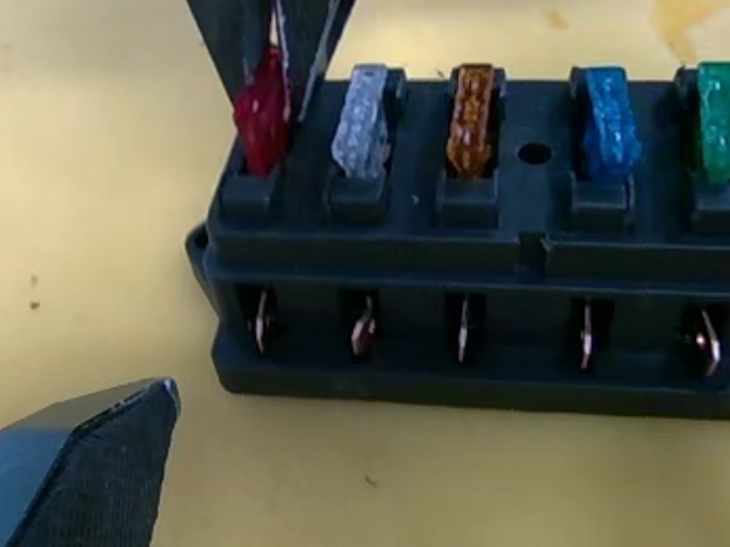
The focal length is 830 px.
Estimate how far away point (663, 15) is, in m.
0.18
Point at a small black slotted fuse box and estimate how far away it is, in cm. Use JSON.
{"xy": [590, 242], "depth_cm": 10.6}
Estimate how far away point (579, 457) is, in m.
0.12
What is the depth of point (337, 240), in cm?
11.0
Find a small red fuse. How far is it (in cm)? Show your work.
Pixel: (261, 102)
Edges: (257, 69), (264, 176)
Span in pixels = √((264 − 257)² + (176 − 69)²) = 107 px
Real span ≈ 1.4 cm
Depth = focal length × real span ÷ span in pixels = 830 × 1.4 ÷ 107 = 10.9 cm
